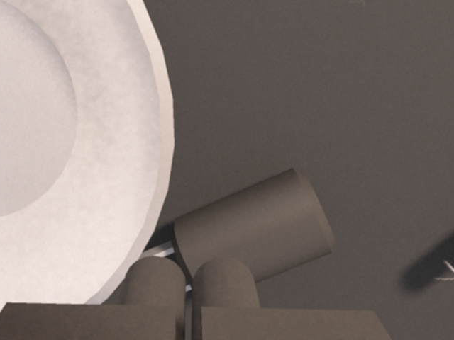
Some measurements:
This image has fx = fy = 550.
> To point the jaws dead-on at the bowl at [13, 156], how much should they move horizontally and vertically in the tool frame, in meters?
left 0.054 / up 0.010
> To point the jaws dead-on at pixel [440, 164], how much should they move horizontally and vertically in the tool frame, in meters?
right 0.074 / up 0.008
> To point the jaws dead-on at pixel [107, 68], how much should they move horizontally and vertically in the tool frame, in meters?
left 0.023 / up 0.037
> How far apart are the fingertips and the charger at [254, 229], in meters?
0.057
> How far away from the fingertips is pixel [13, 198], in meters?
0.093
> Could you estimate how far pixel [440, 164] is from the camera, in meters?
0.163
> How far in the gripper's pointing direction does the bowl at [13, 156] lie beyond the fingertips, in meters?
0.075
